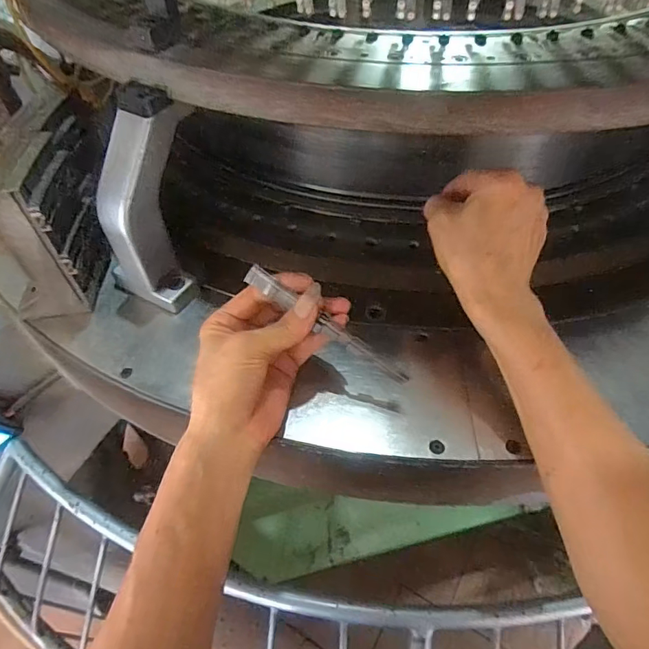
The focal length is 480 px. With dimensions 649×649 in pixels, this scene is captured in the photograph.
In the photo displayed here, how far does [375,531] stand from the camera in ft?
3.972

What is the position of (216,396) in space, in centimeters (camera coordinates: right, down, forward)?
(-7.1, 4.8, 31.5)

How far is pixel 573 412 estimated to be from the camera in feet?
0.976

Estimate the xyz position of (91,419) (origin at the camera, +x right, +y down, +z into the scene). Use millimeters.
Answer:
(-345, 140, 701)

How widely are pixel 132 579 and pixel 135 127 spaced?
31.1cm

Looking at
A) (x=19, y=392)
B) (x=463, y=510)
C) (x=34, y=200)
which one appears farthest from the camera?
(x=463, y=510)

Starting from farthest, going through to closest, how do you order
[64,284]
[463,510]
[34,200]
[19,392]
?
[463,510]
[19,392]
[64,284]
[34,200]

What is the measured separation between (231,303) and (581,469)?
25.8 centimetres

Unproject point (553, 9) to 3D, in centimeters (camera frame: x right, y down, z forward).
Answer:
(16.3, -22.5, 34.0)

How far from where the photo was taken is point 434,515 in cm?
120.2

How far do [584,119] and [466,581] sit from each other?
1.379 m

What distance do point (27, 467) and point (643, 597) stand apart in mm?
595

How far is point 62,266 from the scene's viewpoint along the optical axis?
15.40 inches

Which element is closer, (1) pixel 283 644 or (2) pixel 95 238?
(2) pixel 95 238

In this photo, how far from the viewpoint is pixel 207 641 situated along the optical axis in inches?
12.41

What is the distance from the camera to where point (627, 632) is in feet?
0.896

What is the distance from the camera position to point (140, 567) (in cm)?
30.0

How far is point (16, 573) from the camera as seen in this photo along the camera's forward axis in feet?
2.519

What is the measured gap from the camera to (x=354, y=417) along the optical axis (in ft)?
1.216

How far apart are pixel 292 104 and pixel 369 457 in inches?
10.10

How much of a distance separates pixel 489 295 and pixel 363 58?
0.182 meters

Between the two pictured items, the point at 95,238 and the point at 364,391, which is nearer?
the point at 364,391

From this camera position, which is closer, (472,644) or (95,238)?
(95,238)
